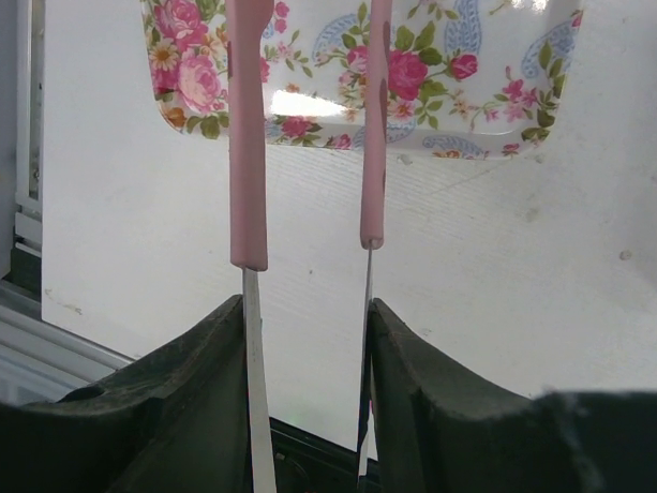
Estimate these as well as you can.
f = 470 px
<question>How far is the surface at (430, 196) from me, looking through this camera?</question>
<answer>27.2 cm</answer>
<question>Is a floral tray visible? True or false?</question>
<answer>true</answer>
